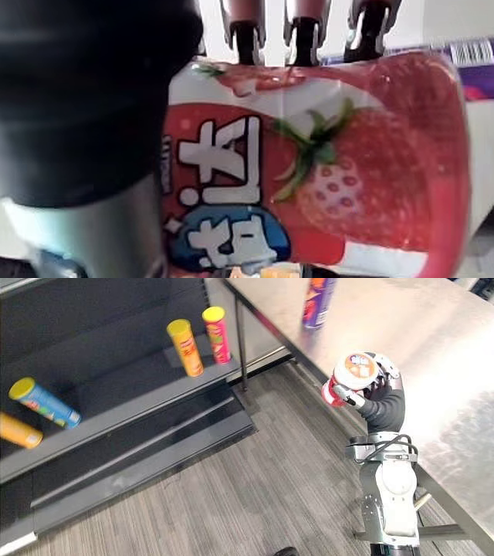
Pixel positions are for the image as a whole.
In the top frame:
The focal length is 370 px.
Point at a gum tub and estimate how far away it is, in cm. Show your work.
Position in the image: (319, 170)
Edges: (315, 67), (315, 264)
Size in the image = 264 - 67 = 197 px
Physical size ≈ 5.5 cm
Depth = focal length · physical size / size in the image = 370 · 5.5 / 197 = 10.3 cm
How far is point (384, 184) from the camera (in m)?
0.096
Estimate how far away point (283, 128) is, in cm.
10.0
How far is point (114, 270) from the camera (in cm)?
7.7
